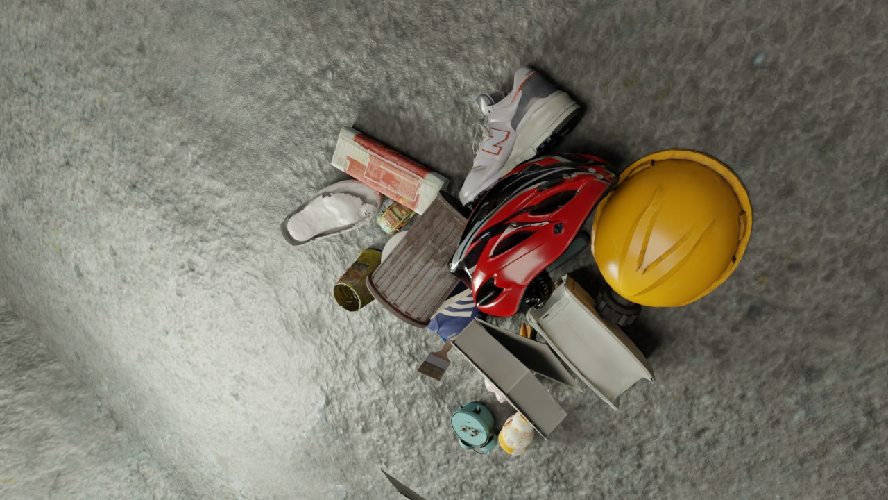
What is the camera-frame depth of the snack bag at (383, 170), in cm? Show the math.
Edges: (335, 144), (436, 197)
Physical size across the line of sight: about 19.9 cm
Size in pixels = sqrt((436 - 335)^2 + (197 - 144)^2) = 114 px
Focal length: about 640 px
Depth = focal length * physical size / size in pixels = 640 * 19.9 / 114 = 111.7 cm
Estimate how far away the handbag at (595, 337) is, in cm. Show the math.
Edges: (561, 282), (652, 381)
Physical size across the line of sight: about 21.0 cm
Size in pixels = sqrt((652 - 561)^2 + (381 - 282)^2) = 134 px
Depth = focal length * physical size / size in pixels = 640 * 21.0 / 134 = 100.3 cm
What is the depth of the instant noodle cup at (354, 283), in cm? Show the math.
Edges: (381, 250), (338, 304)
Physical size across the line of sight: about 13.6 cm
Size in pixels = sqrt((381 - 338)^2 + (304 - 250)^2) = 69 px
Depth = focal length * physical size / size in pixels = 640 * 13.6 / 69 = 126.1 cm
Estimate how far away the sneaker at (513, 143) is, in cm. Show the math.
Edges: (458, 196), (582, 107)
Physical size across the line of sight: about 22.6 cm
Size in pixels = sqrt((582 - 458)^2 + (196 - 107)^2) = 153 px
Depth = focal length * physical size / size in pixels = 640 * 22.6 / 153 = 94.5 cm
